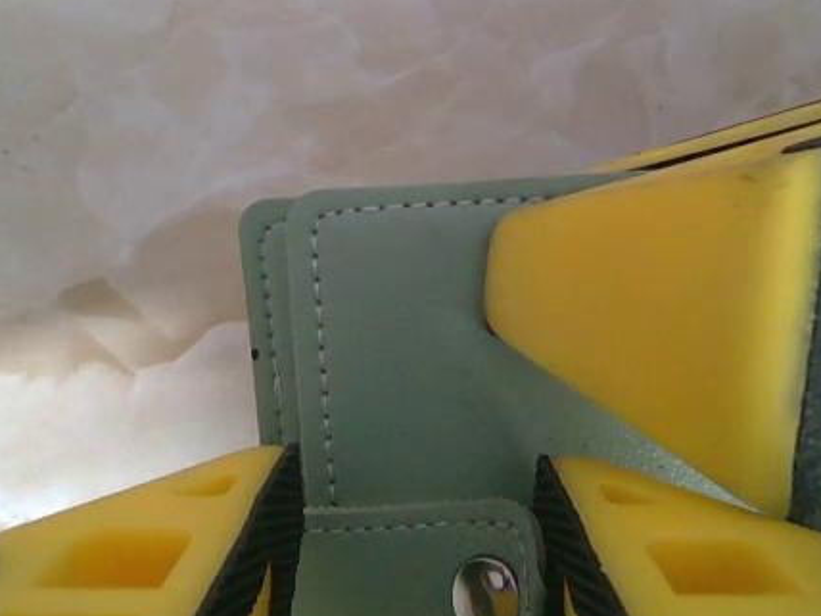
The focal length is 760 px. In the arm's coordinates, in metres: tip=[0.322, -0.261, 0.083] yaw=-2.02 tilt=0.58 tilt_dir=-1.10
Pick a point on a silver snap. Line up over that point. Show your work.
Silver snap: pixel (484, 590)
Spot straight below the gripper: (418, 488)
Offset right in the image ≈ 0.005 m
Offset up in the image ≈ -0.011 m
Image right, in the arm's axes = (cos(yaw), sin(yaw)) = (cos(-2.02), sin(-2.02)) = (-0.434, -0.901)
Image up, in the arm's axes = (-sin(yaw), cos(yaw)) = (0.901, -0.434)
Move = offset right × image right + offset up × image up = 0.005 × (-0.434, -0.901) + (-0.011) × (0.901, -0.434) = (-0.012, 0.000) m
Goal = tip + move = (0.322, -0.261) + (-0.012, 0.000) = (0.310, -0.261) m
Length of the move = √((-0.012)² + 0.000²) = 0.012 m
Lined up already (within 0.02 m)? 0.012 < 0.02, so yes
